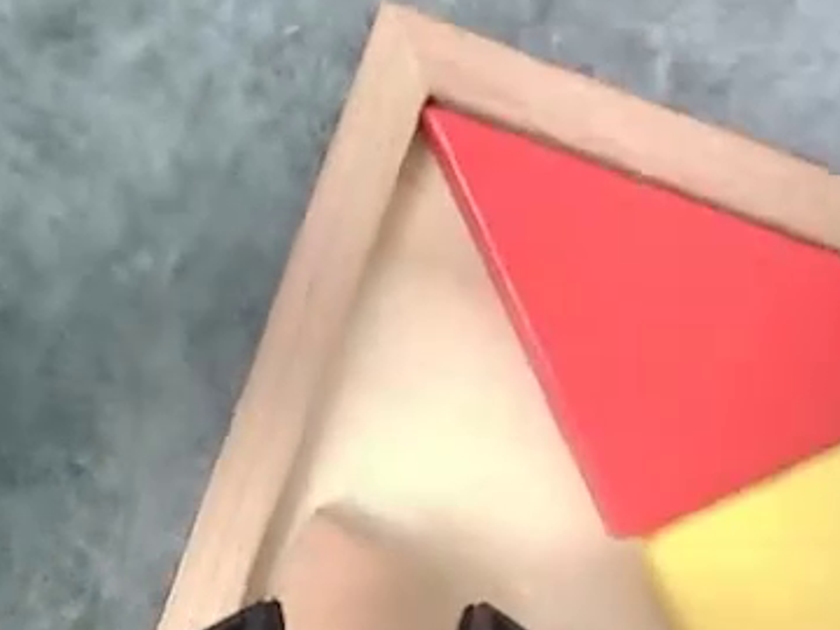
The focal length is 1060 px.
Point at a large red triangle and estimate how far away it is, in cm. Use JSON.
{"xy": [708, 346], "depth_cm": 15.1}
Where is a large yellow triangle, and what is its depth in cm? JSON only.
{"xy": [822, 589], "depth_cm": 15.3}
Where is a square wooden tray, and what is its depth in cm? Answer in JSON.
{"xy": [393, 402], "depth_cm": 15.6}
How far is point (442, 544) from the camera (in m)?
0.157
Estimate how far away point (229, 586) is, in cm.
15.5
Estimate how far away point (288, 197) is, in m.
0.154
